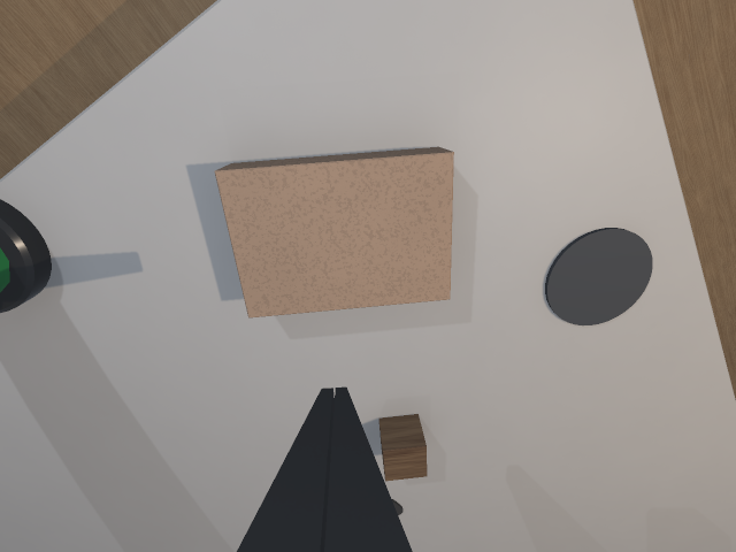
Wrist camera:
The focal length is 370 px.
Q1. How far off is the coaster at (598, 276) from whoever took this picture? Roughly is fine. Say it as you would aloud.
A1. three hundred nine millimetres

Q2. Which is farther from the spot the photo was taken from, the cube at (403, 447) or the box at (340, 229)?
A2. the cube

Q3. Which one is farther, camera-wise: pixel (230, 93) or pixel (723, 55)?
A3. pixel (723, 55)

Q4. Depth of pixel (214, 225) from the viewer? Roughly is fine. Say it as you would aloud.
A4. two hundred seventy-five millimetres

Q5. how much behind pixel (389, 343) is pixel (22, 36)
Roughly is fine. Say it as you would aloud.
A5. four hundred nineteen millimetres

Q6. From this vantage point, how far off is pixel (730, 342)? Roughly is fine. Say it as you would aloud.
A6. one thousand one hundred ninety millimetres

